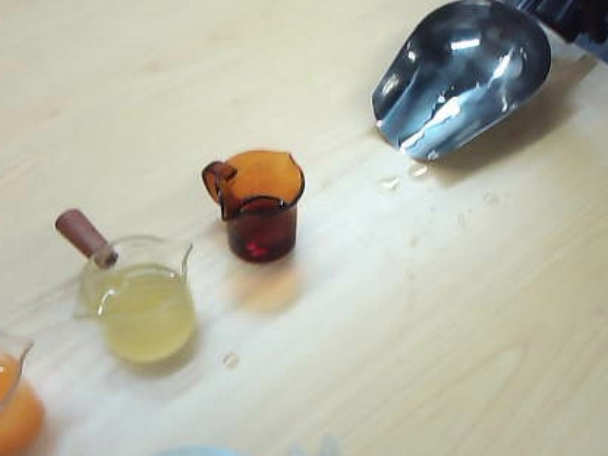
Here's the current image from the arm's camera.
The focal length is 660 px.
### Is the spot at (517, 157) less than 0.3 m out from the lens? Write 1 for yes and 0 for no.
0

### Which object has the greater depth, the spot at (434, 418) or the spot at (539, 170)?
the spot at (539, 170)

### So how far is the spot at (123, 436) from the spot at (466, 361) (m)? A rough figure will do.
0.22 m

### How far away from the viewer does the spot at (466, 361) sit (m)? A rough figure will do.
0.43 m

### What's the length of the vector from the spot at (539, 170) to the spot at (434, 418) (m)? A rough figure will do.
0.24 m

### Where along the depth axis is the spot at (365, 96), counting from the camera (m)? A rough figure will do.
0.59 m

### Which is farther away in this picture, the spot at (459, 255) or the spot at (123, 436)?
the spot at (459, 255)

